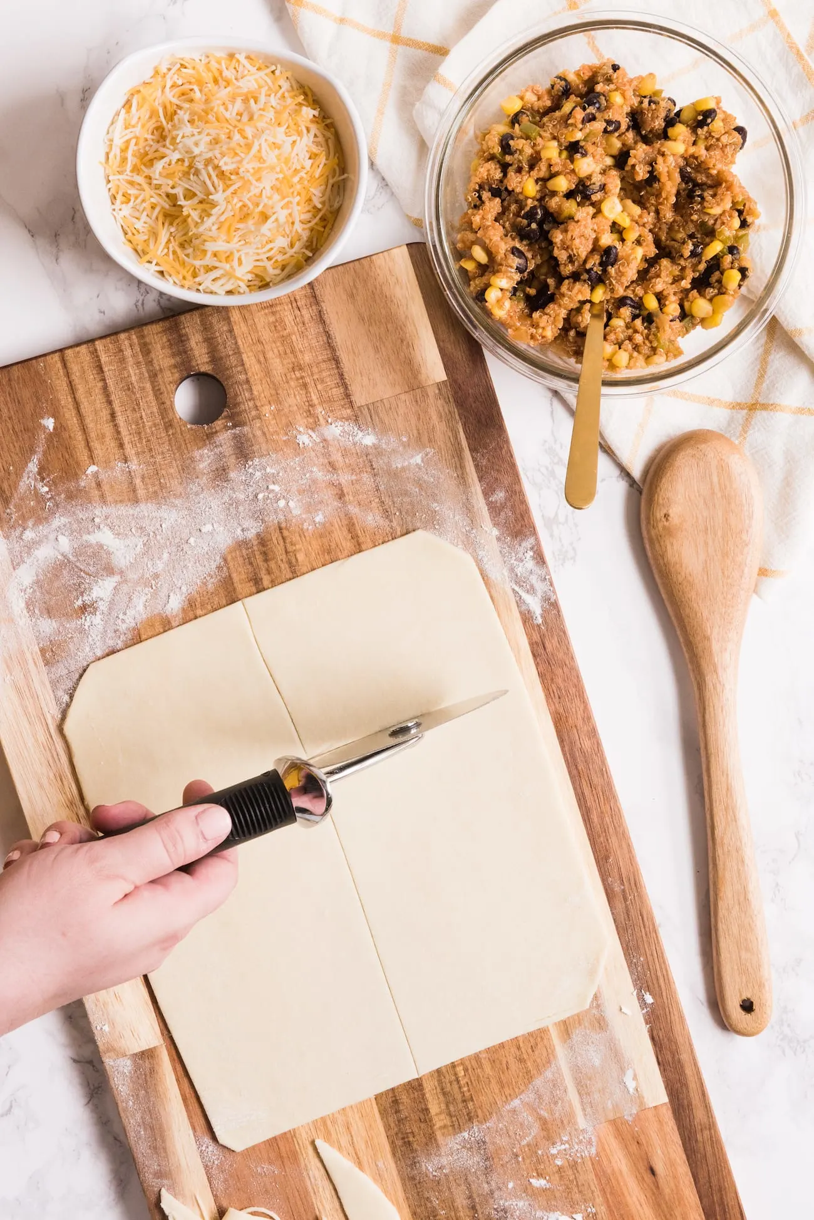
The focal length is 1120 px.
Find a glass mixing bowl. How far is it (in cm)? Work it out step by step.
Location: (681, 81)
Opposite edges: (436, 136), (802, 216)
Size in the image = sqrt((802 - 436)^2 + (216 - 136)^2) = 375 px
Real size ≈ 19.0 cm
Distance = focal length * real size / size in the image = 1120 * 19.0 / 375 = 56.7 cm
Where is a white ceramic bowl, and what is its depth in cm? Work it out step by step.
Location: (136, 77)
Opposite edges: (77, 158), (365, 163)
Size in the image = sqrt((365 - 77)^2 + (163 - 158)^2) = 288 px
Real size ≈ 13.8 cm
Distance = focal length * real size / size in the image = 1120 * 13.8 / 288 = 53.7 cm
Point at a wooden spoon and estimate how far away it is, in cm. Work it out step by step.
Location: (710, 641)
Opposite edges: (695, 436), (744, 1031)
Size in the image = sqrt((744 - 695)^2 + (1031 - 436)^2) = 597 px
Real size ≈ 31.7 cm
Distance = focal length * real size / size in the image = 1120 * 31.7 / 597 = 59.5 cm
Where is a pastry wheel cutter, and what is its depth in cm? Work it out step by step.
Location: (319, 776)
Opposite edges: (216, 847), (504, 691)
Size in the image = sqrt((504 - 216)^2 + (847 - 691)^2) = 328 px
Real size ≈ 15.0 cm
Distance = focal length * real size / size in the image = 1120 * 15.0 / 328 = 51.2 cm
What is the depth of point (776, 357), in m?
0.588
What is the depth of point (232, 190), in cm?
52.6
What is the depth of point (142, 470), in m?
0.582
